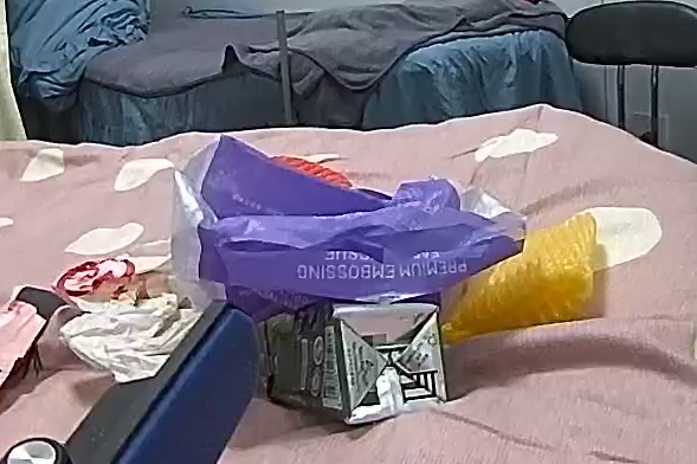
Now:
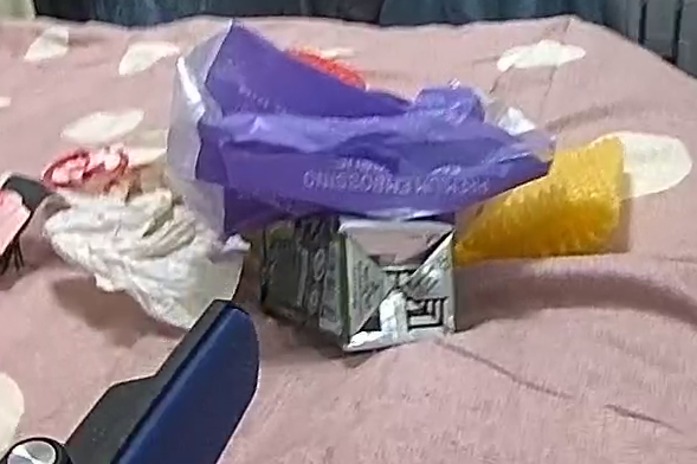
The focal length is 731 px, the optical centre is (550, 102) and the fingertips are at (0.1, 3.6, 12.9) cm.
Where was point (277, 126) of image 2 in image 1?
[270, 226]
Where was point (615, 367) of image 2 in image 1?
[595, 419]
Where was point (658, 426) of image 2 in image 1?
out of view
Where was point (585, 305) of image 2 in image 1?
[564, 368]
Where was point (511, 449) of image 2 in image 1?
out of view
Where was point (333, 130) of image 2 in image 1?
[321, 227]
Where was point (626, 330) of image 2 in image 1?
[604, 386]
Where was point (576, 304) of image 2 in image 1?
[557, 367]
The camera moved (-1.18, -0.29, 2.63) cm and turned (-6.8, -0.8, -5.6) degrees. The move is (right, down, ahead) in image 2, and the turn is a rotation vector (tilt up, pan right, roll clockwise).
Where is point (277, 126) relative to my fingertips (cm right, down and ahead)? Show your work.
Same point in image 1: (270, 226)
Lens distortion: too large to triangulate
Depth by eye ≈ 24.2 cm
Right of the camera ≈ -9.5 cm
Down from the camera ≈ 0.8 cm
Offset = (right, down, depth) - fingertips = (-9.5, 0.8, 24.2) - (0.1, 3.6, 12.9) = (-9.6, -2.8, 11.3) cm
Between the fingers? no
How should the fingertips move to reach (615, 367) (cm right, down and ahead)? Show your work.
Same point in image 1: (595, 419)
Lens distortion: too large to triangulate
Depth by eye ≈ 23.7 cm
Right of the camera ≈ 2.2 cm
Down from the camera ≈ 9.1 cm
Offset = (right, down, depth) - fingertips = (2.2, 9.1, 23.7) - (0.1, 3.6, 12.9) = (2.1, 5.5, 10.8) cm
Between the fingers? no
